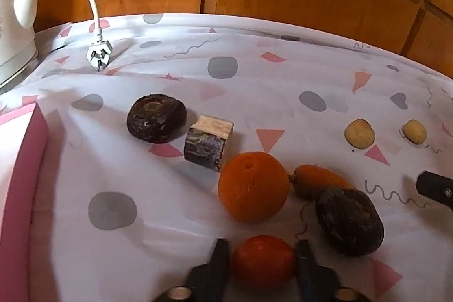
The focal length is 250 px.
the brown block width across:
0.026 m
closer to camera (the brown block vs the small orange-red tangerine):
the small orange-red tangerine
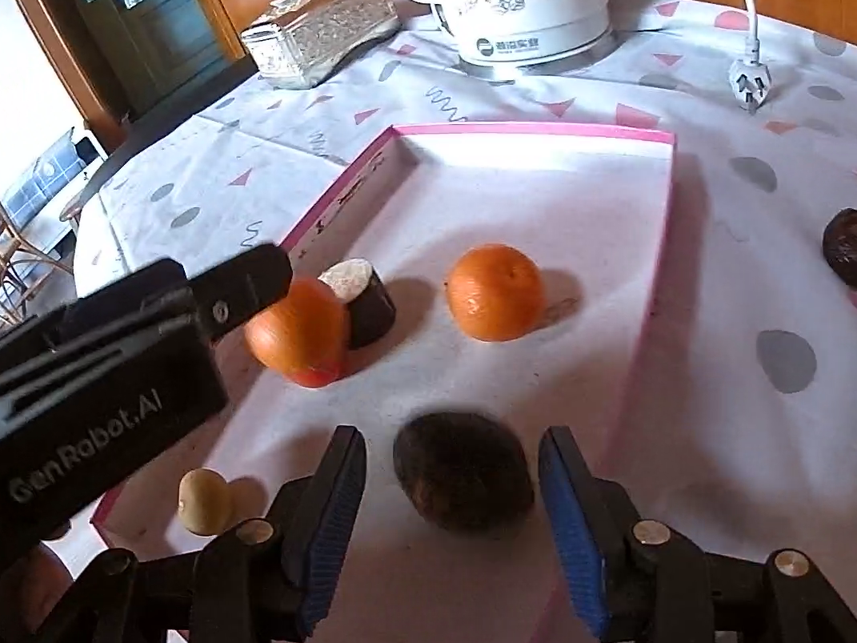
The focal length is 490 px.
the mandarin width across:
0.040 m
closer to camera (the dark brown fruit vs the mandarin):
the dark brown fruit
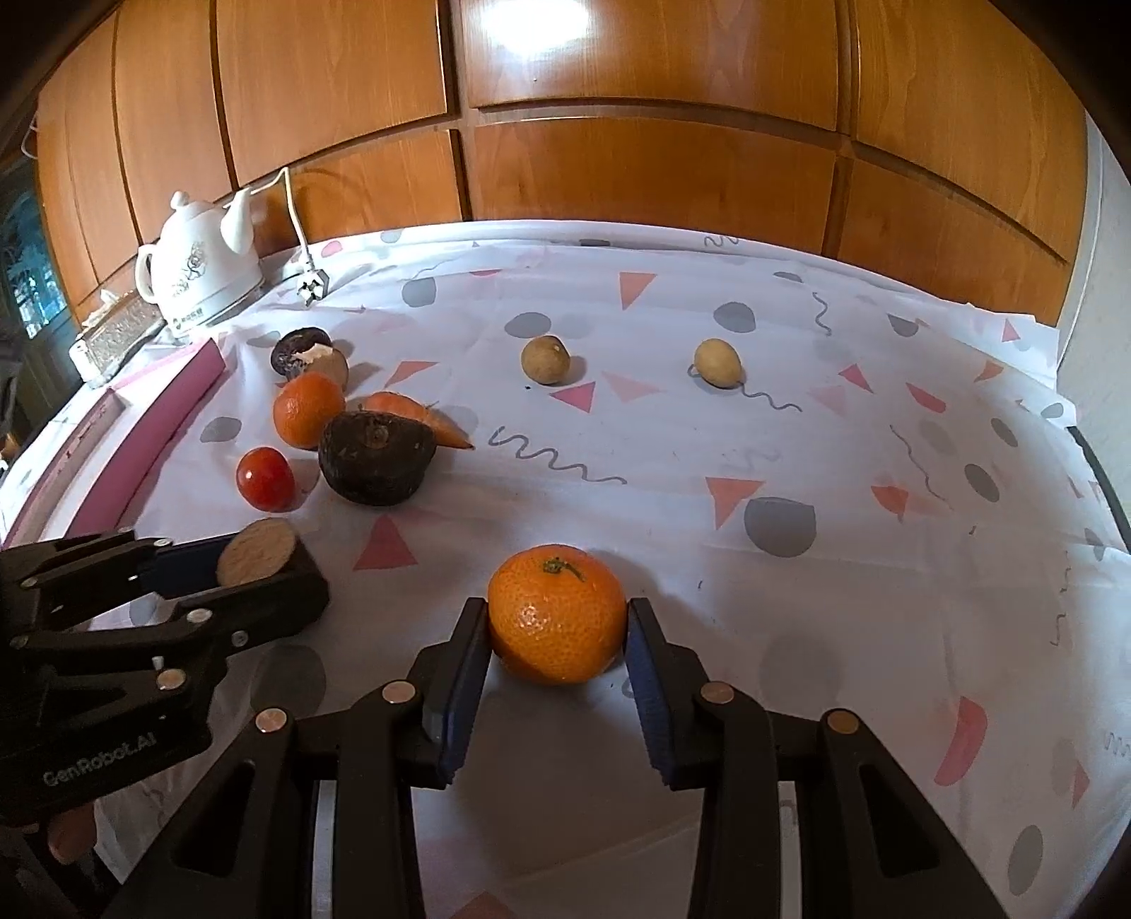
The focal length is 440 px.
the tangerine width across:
0.036 m
